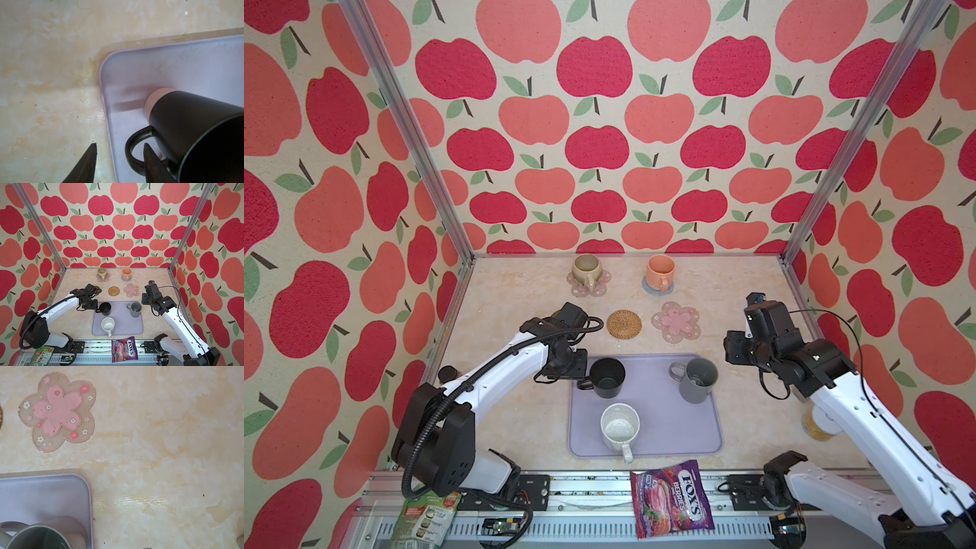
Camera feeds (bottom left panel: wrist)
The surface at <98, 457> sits 12.3 inches from the camera.
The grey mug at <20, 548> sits 7.4 inches from the camera.
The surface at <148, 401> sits 13.5 inches from the camera.
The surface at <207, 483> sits 12.5 inches from the camera.
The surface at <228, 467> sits 12.8 inches from the camera.
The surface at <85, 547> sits 10.2 inches from the camera.
